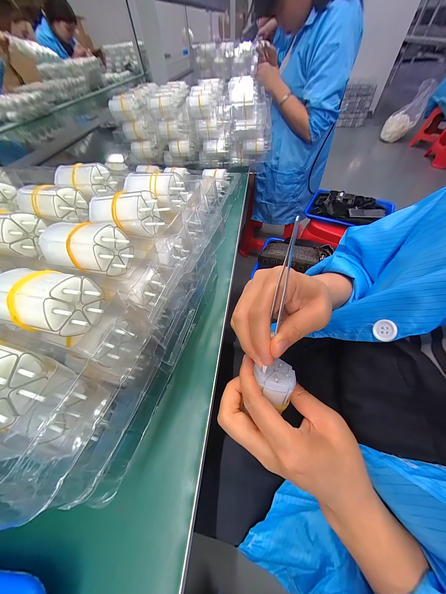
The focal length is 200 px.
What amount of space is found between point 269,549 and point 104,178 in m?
0.518

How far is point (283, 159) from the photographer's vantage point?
898 mm

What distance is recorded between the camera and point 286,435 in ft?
0.454

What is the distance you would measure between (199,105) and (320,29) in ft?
1.716

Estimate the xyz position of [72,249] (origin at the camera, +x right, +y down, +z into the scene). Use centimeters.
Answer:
(-11.1, -3.5, 14.4)

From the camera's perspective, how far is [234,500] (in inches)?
11.00

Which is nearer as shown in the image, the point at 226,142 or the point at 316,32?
the point at 226,142

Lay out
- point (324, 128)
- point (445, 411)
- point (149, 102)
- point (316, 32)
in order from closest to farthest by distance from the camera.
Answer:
point (445, 411), point (149, 102), point (316, 32), point (324, 128)

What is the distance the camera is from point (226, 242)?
0.377 m

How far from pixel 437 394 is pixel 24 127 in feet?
6.261

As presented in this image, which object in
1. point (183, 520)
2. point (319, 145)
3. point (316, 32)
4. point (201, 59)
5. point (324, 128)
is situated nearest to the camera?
point (183, 520)

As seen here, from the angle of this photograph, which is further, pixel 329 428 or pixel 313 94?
pixel 313 94

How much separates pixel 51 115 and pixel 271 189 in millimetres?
1484

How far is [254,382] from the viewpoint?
0.539 feet

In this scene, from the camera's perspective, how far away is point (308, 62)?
65.6 centimetres

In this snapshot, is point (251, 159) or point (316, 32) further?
point (316, 32)

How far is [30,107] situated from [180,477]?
1881 mm

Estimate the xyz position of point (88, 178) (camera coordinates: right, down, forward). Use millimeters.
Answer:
(-150, -132, 218)

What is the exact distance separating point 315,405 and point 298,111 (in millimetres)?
1060

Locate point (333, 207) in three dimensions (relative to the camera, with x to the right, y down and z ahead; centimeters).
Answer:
(47.4, -38.4, 84.1)

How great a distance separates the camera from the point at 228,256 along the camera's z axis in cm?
35.5

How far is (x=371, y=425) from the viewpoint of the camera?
0.603ft

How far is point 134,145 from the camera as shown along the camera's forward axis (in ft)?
1.753
